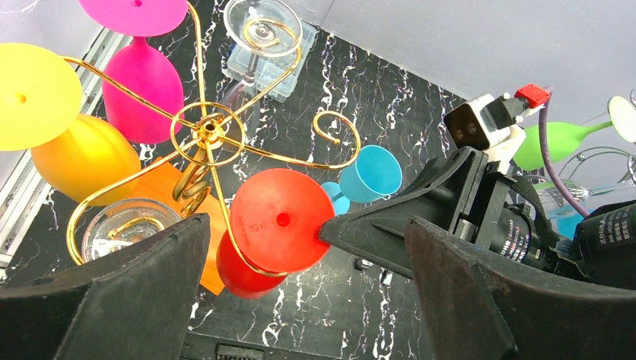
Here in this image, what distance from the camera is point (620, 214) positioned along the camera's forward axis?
198 millimetres

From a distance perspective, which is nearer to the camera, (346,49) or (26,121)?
(26,121)

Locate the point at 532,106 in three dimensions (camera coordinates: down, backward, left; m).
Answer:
(-0.057, -0.254, -0.164)

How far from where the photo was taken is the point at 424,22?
0.76 m

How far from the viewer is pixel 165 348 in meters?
0.10

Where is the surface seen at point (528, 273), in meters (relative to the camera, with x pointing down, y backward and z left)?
(0.024, -0.085, -0.054)

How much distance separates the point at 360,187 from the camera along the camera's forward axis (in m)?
0.50

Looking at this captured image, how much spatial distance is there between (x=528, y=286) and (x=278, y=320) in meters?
0.52

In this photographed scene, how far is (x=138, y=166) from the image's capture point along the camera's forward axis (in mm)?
352

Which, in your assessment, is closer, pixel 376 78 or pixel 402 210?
pixel 402 210

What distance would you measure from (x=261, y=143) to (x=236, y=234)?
0.44 metres

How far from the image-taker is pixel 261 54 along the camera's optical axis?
29.0 cm

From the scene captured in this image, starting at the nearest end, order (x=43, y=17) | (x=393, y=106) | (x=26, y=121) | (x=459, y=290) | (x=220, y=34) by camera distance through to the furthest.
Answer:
(x=459, y=290), (x=26, y=121), (x=43, y=17), (x=220, y=34), (x=393, y=106)

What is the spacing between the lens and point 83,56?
579 mm

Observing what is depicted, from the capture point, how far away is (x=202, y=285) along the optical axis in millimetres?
507

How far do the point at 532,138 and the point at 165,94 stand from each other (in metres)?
0.62

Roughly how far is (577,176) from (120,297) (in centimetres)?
114.3

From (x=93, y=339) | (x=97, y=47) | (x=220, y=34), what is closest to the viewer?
(x=93, y=339)

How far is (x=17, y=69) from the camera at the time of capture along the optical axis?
206mm

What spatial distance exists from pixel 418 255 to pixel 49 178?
317 millimetres

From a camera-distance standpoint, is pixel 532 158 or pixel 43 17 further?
pixel 532 158

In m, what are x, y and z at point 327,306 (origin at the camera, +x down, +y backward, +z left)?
(0.223, -0.577, -0.017)

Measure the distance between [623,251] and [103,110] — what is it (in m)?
0.65
